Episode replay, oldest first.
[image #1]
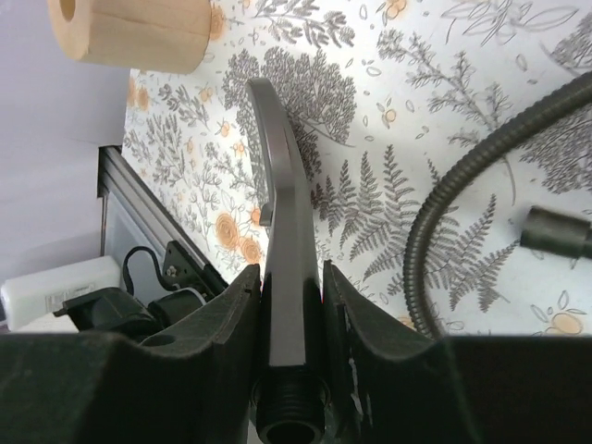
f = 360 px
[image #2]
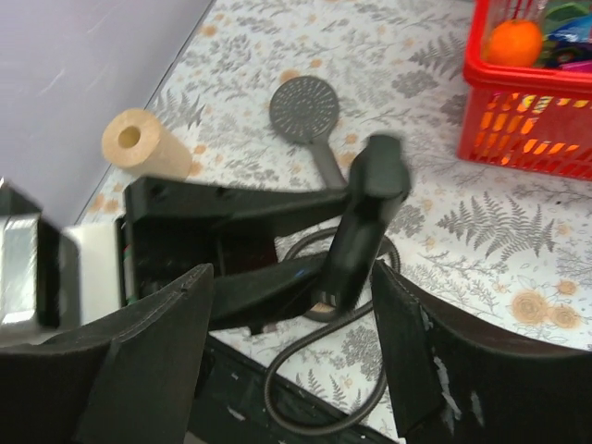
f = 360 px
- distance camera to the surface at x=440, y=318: 9 cm.
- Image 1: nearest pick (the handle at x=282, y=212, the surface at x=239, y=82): The handle at x=282, y=212.
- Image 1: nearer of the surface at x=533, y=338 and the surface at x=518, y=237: The surface at x=533, y=338.
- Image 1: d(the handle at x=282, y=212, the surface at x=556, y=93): 14 cm.
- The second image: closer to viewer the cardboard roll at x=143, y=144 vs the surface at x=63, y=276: The surface at x=63, y=276.
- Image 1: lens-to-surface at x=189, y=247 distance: 46 cm.
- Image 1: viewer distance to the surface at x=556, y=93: 17 cm.
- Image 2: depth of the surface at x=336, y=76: 65 cm.
